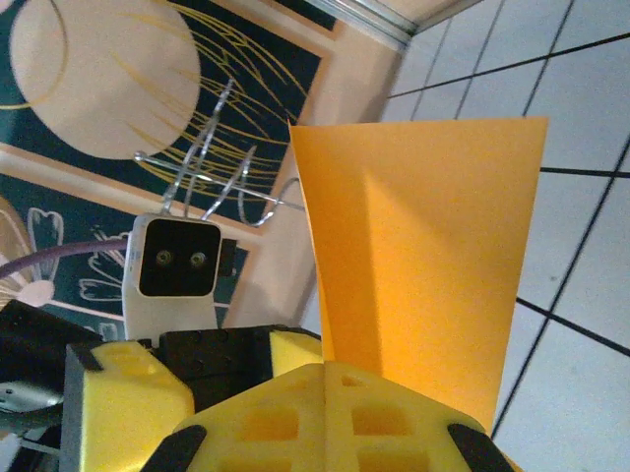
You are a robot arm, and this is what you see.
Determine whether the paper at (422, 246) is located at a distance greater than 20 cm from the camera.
No.
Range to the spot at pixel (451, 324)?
11.8 cm.
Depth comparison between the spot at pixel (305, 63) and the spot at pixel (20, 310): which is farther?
The spot at pixel (305, 63).
